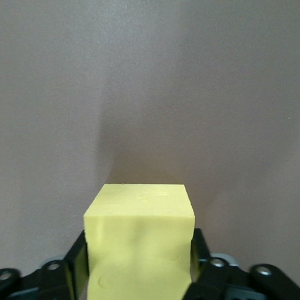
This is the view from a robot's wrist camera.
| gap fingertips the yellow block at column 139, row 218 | 1.7 in. |
